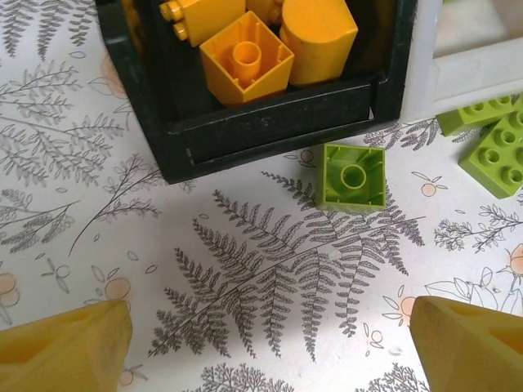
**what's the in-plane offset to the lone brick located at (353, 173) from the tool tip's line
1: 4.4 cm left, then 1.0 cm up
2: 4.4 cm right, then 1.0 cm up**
2

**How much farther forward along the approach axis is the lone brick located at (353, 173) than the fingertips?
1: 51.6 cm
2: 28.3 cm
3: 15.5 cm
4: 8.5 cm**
4

